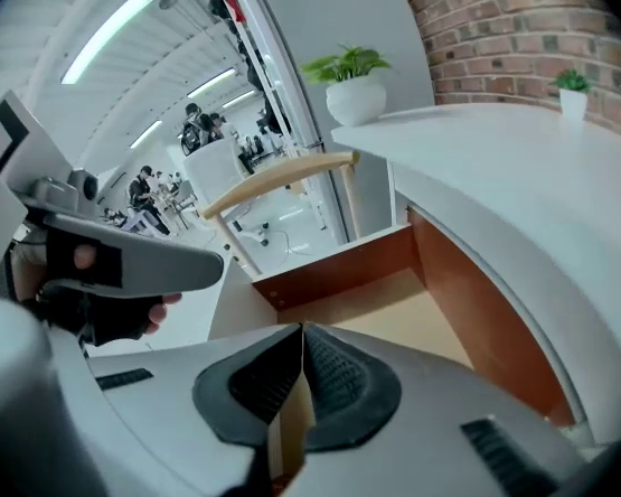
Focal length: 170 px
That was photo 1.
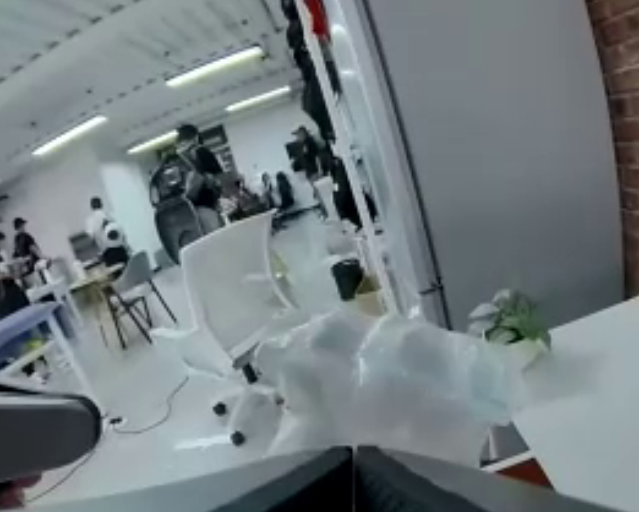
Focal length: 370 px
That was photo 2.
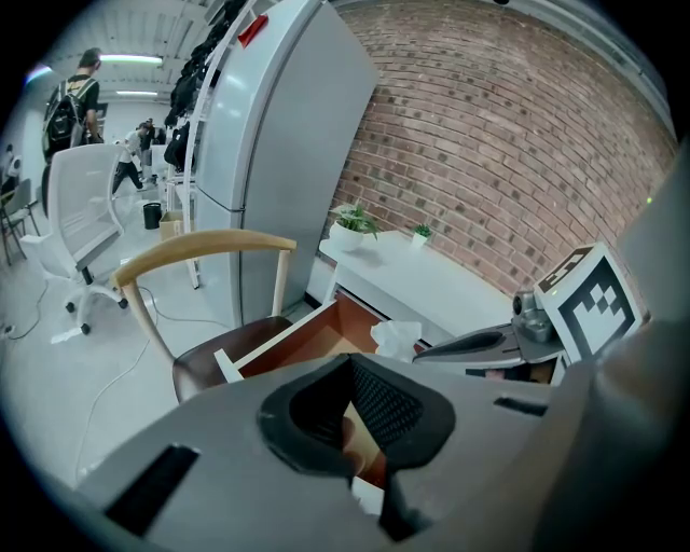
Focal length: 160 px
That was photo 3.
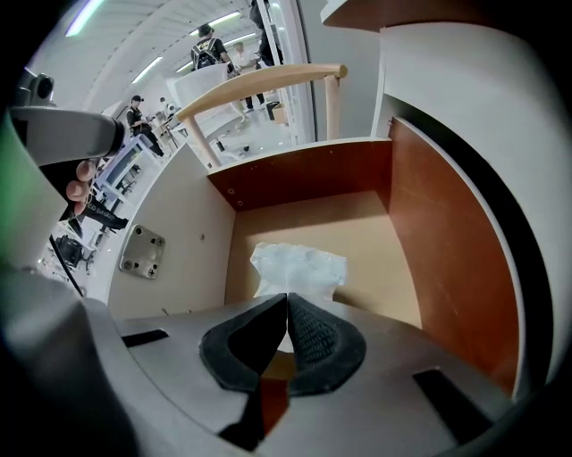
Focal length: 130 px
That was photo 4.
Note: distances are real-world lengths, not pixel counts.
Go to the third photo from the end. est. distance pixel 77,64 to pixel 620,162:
446.9 cm
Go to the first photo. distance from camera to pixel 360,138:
11.4 cm
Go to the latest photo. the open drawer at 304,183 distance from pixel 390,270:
18.2 cm
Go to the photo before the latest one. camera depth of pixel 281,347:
28.8 cm
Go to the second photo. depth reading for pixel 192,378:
230.3 cm
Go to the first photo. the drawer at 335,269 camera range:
27.4 cm
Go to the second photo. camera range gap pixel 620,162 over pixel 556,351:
40.3 cm
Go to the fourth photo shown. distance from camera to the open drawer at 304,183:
21.0 cm
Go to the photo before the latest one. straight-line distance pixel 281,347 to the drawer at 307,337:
10.0 cm
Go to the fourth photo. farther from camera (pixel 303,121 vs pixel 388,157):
pixel 303,121
